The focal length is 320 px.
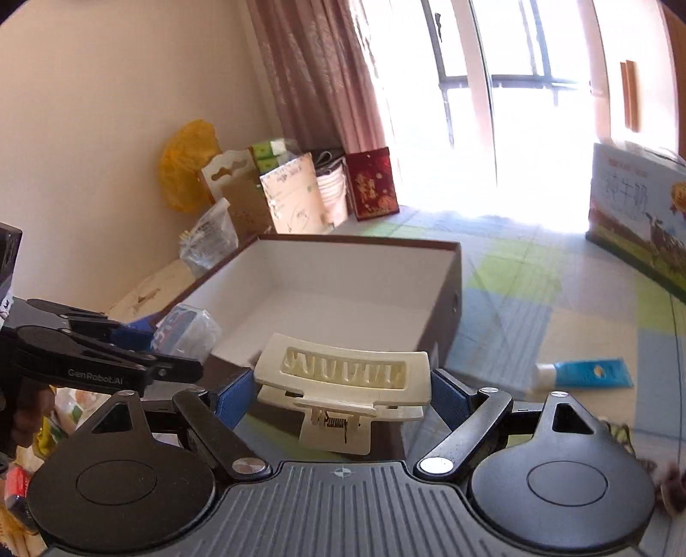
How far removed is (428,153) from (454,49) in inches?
50.09

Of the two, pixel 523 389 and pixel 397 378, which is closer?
pixel 397 378

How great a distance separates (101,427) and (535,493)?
0.335ft

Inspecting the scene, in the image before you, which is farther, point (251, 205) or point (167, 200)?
point (167, 200)

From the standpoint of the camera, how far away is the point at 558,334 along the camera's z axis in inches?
13.52

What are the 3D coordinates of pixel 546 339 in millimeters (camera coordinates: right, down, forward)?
(264, 55, 345)

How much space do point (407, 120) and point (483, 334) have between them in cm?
178.1

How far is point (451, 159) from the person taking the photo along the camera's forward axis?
1661 millimetres

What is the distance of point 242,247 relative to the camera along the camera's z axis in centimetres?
49.9

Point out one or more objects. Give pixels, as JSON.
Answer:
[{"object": "pack", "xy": [185, 328]}]

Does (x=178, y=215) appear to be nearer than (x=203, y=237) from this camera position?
No

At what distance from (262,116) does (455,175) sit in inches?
51.71

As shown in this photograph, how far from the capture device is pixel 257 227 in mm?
1275

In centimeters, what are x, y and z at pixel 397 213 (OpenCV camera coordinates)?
(13.8, -19.6, 73.5)

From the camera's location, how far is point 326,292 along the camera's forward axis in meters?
0.522

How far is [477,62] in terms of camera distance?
44.76 inches

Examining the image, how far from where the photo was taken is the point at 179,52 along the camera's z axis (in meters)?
1.293

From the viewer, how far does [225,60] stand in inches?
60.50
